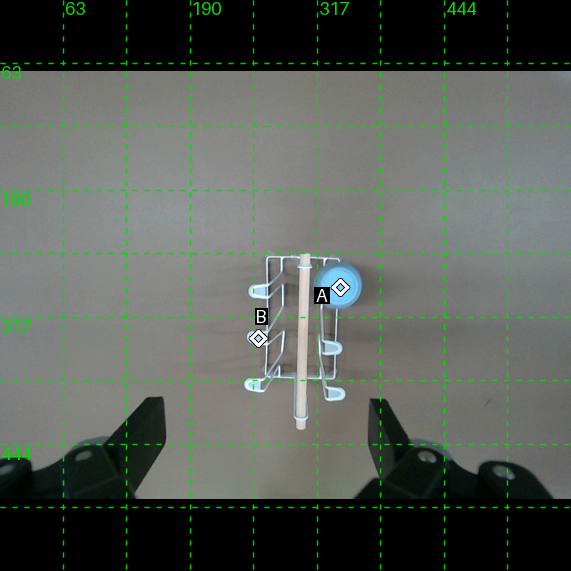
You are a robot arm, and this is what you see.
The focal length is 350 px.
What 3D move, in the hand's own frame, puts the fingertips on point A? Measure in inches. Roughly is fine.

3 inches to the right, 1 inch up, 12 inches forward

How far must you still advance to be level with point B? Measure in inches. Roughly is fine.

13 inches

